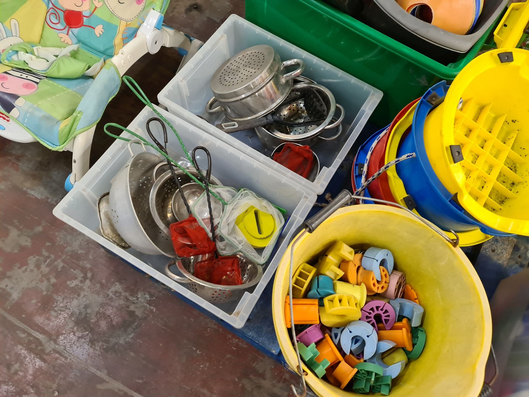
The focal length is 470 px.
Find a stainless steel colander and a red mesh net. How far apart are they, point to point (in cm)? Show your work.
Stainless steel colander: pixel (251, 83), depth ~ 94.4 cm
Red mesh net: pixel (219, 270), depth ~ 92.3 cm
Offset in the image plane ~ 37.5 cm
Depth offset = 94.4 - 92.3 = 2.1 cm
Total distance = sqrt(offset in the image plane**2 + depth offset**2) = sqrt(37.5**2 + 2.1**2) = 37.6 cm
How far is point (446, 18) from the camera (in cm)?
91.2
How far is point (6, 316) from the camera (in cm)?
111.0
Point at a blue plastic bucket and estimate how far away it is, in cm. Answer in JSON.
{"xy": [427, 176], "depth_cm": 79.3}
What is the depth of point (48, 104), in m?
1.026
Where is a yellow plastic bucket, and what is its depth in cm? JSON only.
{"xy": [400, 185], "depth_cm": 86.1}
